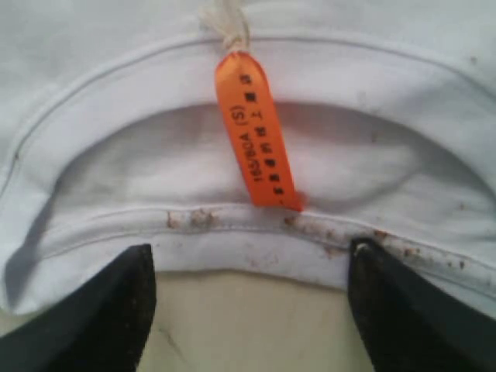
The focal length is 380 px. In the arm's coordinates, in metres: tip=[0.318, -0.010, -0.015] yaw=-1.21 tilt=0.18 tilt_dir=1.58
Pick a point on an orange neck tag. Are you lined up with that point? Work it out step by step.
Orange neck tag: pixel (256, 132)
Going straight down, the gripper lands at: (255, 258)
Gap right in the image: about 0.002 m
Gap up in the image: about 0.044 m
Image right, in the arm's axes = (cos(yaw), sin(yaw)) = (cos(-1.21), sin(-1.21)) = (0.353, -0.936)
Image up, in the arm's axes = (-sin(yaw), cos(yaw)) = (0.936, 0.353)
Move = gap right * image right + gap up * image up = 0.002 * (0.353, -0.936) + 0.044 * (0.936, 0.353) = (0.042, 0.014) m
Target = tip + move = (0.318, -0.010) + (0.042, 0.014) = (0.360, 0.004) m
Length of the move = sqrt(0.042^2 + 0.014^2) = 0.044 m
Lined up (within 0.02 m)? 0.044 >= 0.02, so no
